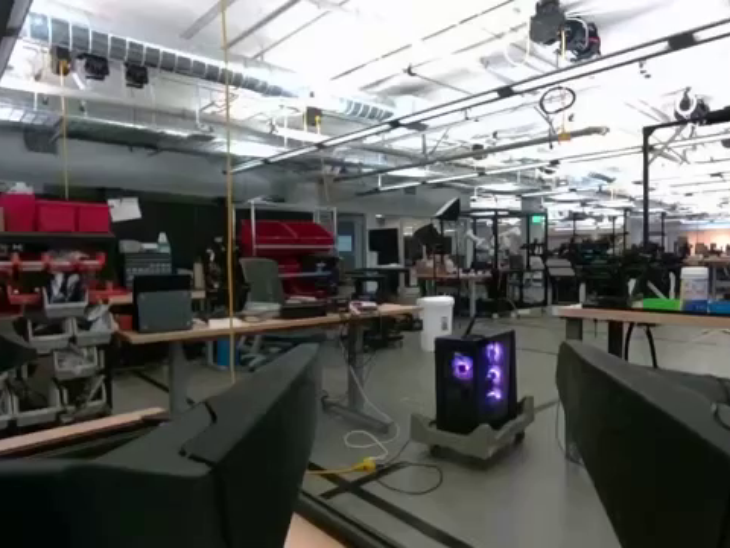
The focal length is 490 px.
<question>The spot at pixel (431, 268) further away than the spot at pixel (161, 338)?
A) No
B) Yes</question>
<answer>B</answer>
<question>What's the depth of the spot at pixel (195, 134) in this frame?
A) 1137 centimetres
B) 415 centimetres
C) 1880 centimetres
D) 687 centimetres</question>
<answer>B</answer>
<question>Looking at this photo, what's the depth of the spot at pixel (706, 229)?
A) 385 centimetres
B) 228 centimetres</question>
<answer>A</answer>
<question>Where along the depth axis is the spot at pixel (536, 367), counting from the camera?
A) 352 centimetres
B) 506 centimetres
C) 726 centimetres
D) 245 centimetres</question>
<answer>A</answer>
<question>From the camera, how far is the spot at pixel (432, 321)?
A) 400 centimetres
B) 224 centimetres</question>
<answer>A</answer>
